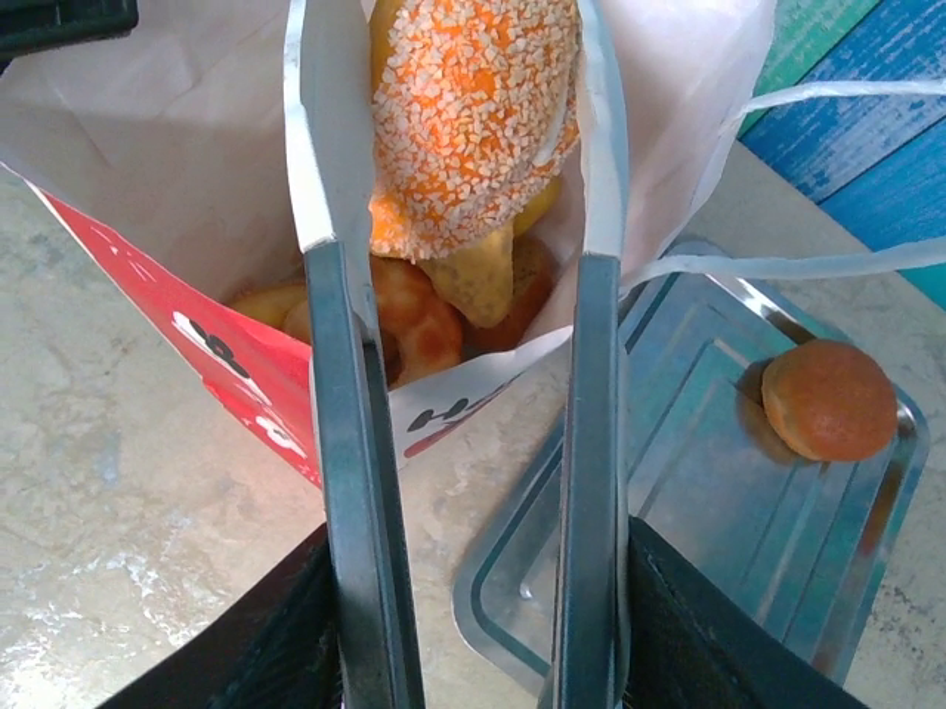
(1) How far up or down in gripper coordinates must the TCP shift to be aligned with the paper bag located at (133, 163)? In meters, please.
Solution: The gripper's vertical error to the paper bag located at (133, 163), expressed in its own frame, is 0.043 meters up.
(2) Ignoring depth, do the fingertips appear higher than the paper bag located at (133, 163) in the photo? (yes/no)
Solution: No.
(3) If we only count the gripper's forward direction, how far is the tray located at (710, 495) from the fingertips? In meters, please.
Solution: 0.251 meters ahead.
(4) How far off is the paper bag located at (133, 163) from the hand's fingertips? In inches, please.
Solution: The paper bag located at (133, 163) is 6.2 inches away.
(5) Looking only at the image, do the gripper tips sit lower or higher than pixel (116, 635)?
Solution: The gripper tips are higher in the image.
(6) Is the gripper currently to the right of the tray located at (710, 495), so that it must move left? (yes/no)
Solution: No
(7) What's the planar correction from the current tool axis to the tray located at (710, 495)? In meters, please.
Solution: Aligning the claw with the tray located at (710, 495) in the end effector's frame takes 0.165 meters right and 0.211 meters down.
